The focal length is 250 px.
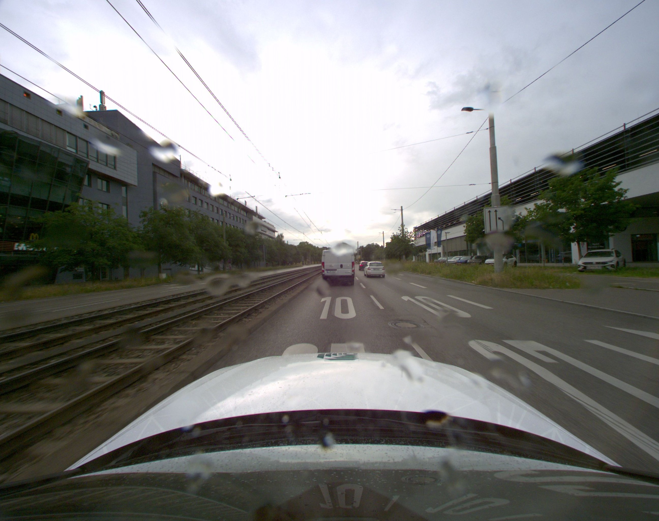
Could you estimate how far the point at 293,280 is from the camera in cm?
2059

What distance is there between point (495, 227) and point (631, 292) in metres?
6.85

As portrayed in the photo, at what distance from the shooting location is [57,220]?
2015 cm

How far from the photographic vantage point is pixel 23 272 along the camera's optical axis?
28.6 meters

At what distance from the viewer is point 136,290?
19363 mm

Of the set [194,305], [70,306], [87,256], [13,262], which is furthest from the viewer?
[13,262]

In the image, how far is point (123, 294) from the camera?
16.6 m

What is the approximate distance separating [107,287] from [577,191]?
127 ft

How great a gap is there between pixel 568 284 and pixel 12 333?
1927 centimetres

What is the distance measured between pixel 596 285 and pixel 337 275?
38.8ft

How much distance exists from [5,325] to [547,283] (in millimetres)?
20780

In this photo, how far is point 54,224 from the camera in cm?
2014

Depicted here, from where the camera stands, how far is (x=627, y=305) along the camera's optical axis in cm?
753

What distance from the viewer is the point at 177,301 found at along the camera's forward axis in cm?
1100

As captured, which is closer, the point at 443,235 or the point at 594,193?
the point at 594,193

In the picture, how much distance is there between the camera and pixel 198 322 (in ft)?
22.1

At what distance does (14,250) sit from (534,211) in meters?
48.5

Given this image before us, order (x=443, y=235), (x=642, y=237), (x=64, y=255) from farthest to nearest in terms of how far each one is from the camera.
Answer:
1. (x=443, y=235)
2. (x=642, y=237)
3. (x=64, y=255)

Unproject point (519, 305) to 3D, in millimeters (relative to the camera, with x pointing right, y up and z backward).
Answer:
(6055, -1504, -8067)

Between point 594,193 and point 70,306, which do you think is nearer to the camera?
point 70,306

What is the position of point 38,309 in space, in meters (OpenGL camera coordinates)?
(-13.12, -2.22, -10.95)

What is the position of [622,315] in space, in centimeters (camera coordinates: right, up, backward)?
(770, -150, -660)

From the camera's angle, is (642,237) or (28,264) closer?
(28,264)
